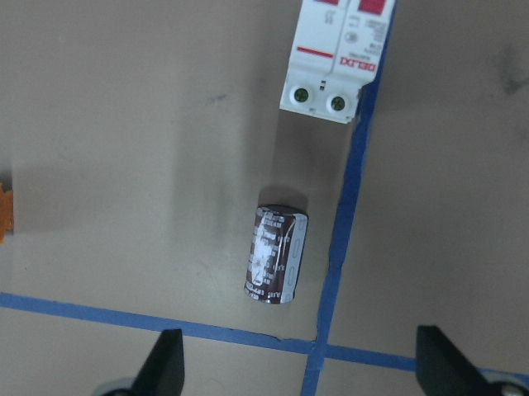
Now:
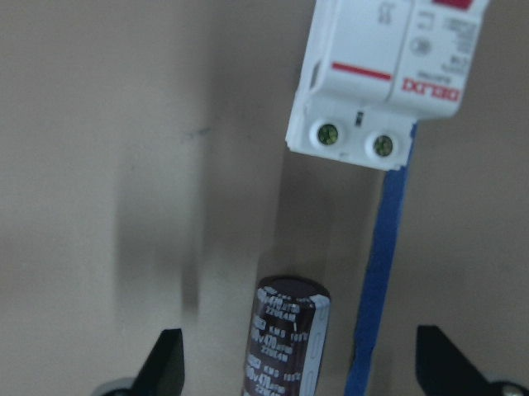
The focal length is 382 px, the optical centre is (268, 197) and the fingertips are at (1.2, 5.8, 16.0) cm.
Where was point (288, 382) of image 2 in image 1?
[275, 271]
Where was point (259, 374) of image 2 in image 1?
[256, 267]
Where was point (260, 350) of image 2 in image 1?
[257, 249]
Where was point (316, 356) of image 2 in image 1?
[296, 257]
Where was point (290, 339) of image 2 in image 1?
[278, 240]
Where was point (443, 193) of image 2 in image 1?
[395, 147]
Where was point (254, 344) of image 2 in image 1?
[253, 246]
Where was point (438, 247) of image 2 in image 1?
[391, 187]
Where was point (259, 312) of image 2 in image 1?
[257, 223]
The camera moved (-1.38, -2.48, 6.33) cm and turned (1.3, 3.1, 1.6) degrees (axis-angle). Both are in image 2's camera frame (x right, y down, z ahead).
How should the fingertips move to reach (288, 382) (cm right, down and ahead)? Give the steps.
Same point in image 1: (275, 271)
Lens distortion: small
Without the rotation = (275, 271) rotated by (-1.3, -3.1, -1.6) degrees = (257, 280)
Shift in y = 280 - 382 = -102 px
Pixels from centre = 280 - 197 = 83 px
Depth = (focal length * move down - pixels from centre * move ahead) / shift = (382 * (-2.48) - 83 * 6.33) / (-102) = (-947.36 - 525.39) / (-102) = -1472.75 / (-102) = 14.4 cm
Right of the camera = (x - centre x) * depth / focal length = (288 - 268) * 14.4 / 382 = 0.8 cm
Down from the camera = (y - centre y) * depth / focal length = (382 - 197) * 14.4 / 382 = 7.0 cm
From the fingertips = (right, down, depth) - fingertips = (0.8, 7.0, 14.4) - (1.2, 5.8, 16.0) = (-0.4, 1.2, -1.6) cm
Between the fingers? yes
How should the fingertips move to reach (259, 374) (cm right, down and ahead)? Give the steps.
Same point in image 1: (256, 267)
Lens distortion: small
Without the rotation = (256, 267) rotated by (-1.3, -3.1, -1.6) degrees = (237, 277)
Shift in y = 277 - 374 = -97 px
Pixels from centre = 277 - 197 = 80 px
Depth = (focal length * move down - pixels from centre * move ahead) / shift = (382 * (-2.48) - 80 * 6.33) / (-97) = (-947.36 - 506.4) / (-97) = -1453.76 / (-97) = 15.0 cm
Right of the camera = (x - centre x) * depth / focal length = (259 - 268) * 15.0 / 382 = -0.4 cm
Down from the camera = (y - centre y) * depth / focal length = (374 - 197) * 15.0 / 382 = 7.0 cm
From the fingertips = (right, down, depth) - fingertips = (-0.4, 7.0, 15.0) - (1.2, 5.8, 16.0) = (-1.6, 1.2, -1.0) cm
Between the fingers? yes
